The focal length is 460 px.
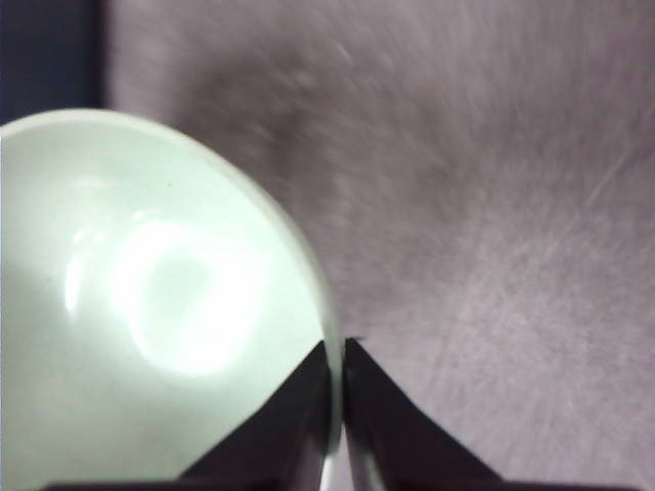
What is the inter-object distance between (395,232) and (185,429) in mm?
104

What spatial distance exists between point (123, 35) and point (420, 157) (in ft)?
0.458

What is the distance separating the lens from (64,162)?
0.132 metres

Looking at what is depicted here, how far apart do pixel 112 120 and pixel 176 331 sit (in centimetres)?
8.1

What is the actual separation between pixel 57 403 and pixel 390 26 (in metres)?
0.177

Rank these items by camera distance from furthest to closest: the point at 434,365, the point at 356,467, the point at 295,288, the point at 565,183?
the point at 434,365 > the point at 565,183 > the point at 295,288 > the point at 356,467

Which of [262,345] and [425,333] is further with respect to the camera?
[425,333]

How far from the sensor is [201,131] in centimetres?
19.9

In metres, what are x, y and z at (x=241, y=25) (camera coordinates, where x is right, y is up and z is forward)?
(-0.039, 0.089, 0.189)

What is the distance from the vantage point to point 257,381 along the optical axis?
0.156 m

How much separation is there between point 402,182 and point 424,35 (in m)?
0.054

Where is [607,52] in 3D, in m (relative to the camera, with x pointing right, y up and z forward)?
(0.092, 0.065, 0.158)

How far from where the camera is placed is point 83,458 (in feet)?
0.495

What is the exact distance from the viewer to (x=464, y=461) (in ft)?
0.232

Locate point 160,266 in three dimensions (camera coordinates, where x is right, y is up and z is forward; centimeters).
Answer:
(-6.1, -0.8, 16.2)

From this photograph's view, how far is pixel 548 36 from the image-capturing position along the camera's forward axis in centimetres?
16.2

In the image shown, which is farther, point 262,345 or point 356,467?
point 262,345

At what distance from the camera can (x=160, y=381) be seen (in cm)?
16.7

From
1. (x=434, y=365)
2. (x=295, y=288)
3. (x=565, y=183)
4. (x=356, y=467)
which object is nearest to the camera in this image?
(x=356, y=467)

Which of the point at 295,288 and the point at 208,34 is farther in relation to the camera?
the point at 208,34

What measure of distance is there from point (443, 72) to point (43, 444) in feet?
0.611

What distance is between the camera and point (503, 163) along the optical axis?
171 mm

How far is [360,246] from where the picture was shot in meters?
0.188
